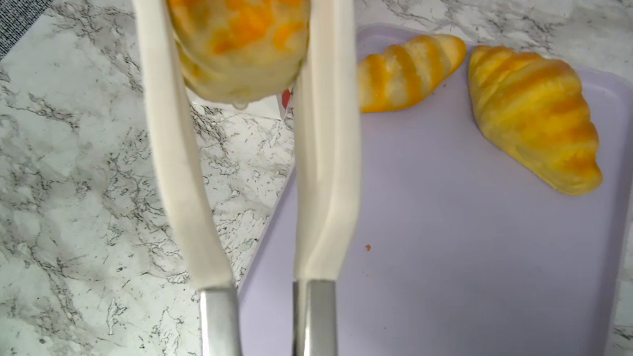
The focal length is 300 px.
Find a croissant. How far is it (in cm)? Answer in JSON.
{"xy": [532, 113], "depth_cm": 24.4}
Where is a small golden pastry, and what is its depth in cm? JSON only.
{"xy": [403, 73], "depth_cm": 27.6}
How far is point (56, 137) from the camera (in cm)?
36.6
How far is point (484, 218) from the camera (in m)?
0.26
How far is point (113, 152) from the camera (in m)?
0.35
